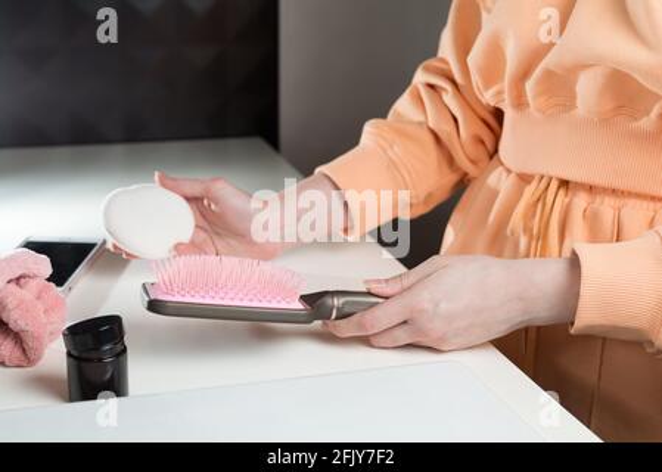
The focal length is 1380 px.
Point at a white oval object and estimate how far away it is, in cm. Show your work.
Location: (148, 220)
Edges: (102, 211), (193, 229)
Span in the image = √((193 - 102)² + (229 - 211)²) = 93 px
True span ≈ 8.2 cm
Distance = focal length · true span / span in the image = 1380 · 8.2 / 93 = 121.7 cm
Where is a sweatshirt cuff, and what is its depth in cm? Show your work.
Location: (369, 188)
Edges: (350, 151), (384, 223)
Span in the image = √((384 - 350)² + (223 - 151)²) = 80 px
True span ≈ 7.5 cm
Distance = focal length · true span / span in the image = 1380 · 7.5 / 80 = 129.4 cm
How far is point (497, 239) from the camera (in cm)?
126.0
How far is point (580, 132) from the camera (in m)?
1.162
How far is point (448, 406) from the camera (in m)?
0.980
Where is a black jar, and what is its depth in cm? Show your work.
Location: (96, 359)
Edges: (96, 317), (96, 398)
Span in the image = 398 - 317 = 81 px
True span ≈ 5.8 cm
Distance = focal length · true span / span in the image = 1380 · 5.8 / 81 = 98.8 cm
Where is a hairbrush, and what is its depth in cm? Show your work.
Location: (242, 291)
Edges: (145, 285), (378, 303)
Span in the image = √((378 - 145)² + (303 - 285)²) = 234 px
True span ≈ 17.8 cm
Distance = focal length · true span / span in the image = 1380 · 17.8 / 234 = 105.0 cm
